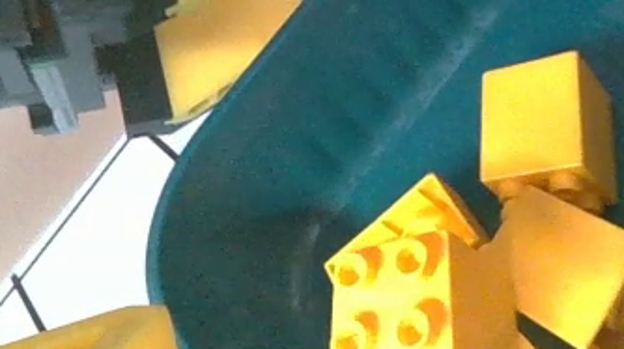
On a slide of this picture viewed from its printed side, which way from the yellow brick seen at column 423, row 320 is the orange-yellow plastic brick seen at column 544, row 111, left or right?
Right.

To line the yellow brick seen at column 423, row 320 up horizontally with the orange-yellow plastic brick seen at column 544, row 111 in the image, which way should it slide, right or left?
Right.

Which direction, right or left, would you tug the small orange plastic brick seen at column 589, row 279 to get it farther from the middle of the image?
Right.

